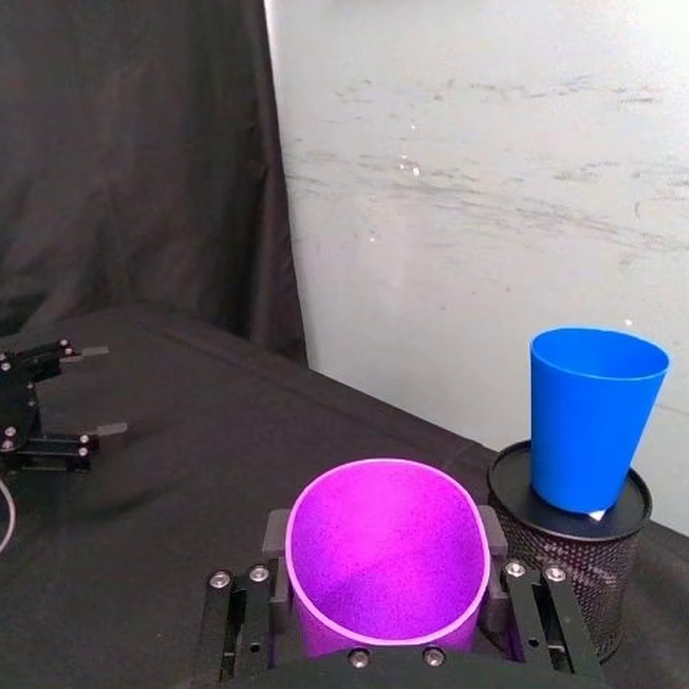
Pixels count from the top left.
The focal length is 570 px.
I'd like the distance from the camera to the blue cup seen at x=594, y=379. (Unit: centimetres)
24.8 centimetres
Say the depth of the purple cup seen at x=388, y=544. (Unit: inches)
6.6 inches
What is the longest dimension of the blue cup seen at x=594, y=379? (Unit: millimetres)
93 millimetres
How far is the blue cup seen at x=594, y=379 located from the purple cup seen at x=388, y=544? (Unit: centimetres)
13.3 centimetres
